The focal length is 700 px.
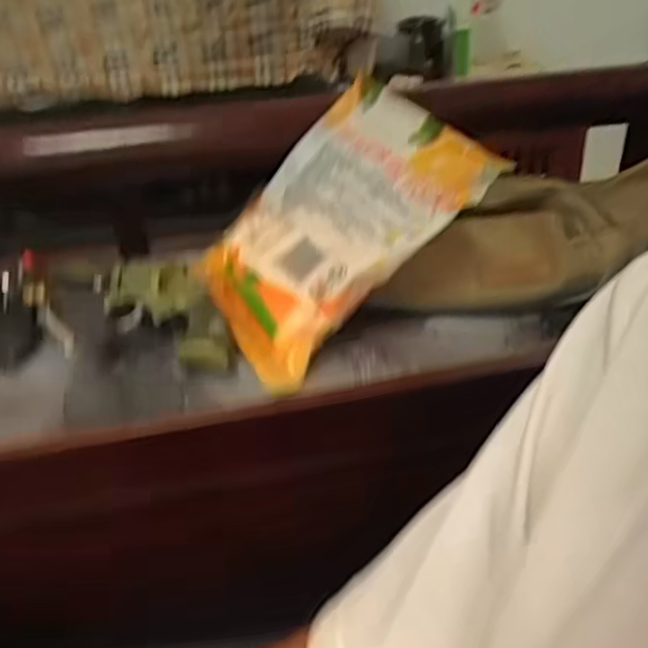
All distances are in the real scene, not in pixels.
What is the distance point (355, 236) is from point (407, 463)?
15.2cm

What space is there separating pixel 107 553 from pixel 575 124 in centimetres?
51.4

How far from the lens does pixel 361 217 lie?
0.471 meters

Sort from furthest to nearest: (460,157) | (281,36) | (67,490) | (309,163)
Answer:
(281,36) → (309,163) → (460,157) → (67,490)

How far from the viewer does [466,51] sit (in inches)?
72.24

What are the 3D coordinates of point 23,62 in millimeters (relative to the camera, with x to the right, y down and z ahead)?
(-565, -492, 1308)

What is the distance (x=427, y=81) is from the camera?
1748 mm

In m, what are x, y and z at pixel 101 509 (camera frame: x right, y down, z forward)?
(-0.137, 0.115, 0.429)

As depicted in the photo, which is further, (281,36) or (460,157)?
(281,36)

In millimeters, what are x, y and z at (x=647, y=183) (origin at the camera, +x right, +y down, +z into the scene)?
(261, -114, 562)

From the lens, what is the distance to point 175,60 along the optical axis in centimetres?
143.1

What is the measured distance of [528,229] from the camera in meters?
0.528

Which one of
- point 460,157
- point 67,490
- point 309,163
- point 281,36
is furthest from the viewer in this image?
point 281,36

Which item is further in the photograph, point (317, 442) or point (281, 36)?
point (281, 36)

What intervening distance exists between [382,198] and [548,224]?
0.439ft

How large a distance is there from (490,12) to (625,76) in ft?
4.207

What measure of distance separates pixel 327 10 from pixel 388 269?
4.074ft

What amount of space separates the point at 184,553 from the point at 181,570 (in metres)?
0.014

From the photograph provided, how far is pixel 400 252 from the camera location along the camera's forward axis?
44.7 cm

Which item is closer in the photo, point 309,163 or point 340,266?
point 340,266

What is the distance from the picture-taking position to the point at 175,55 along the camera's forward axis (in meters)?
1.415

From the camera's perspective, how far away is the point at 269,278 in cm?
46.7

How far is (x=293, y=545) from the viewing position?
46.3 cm
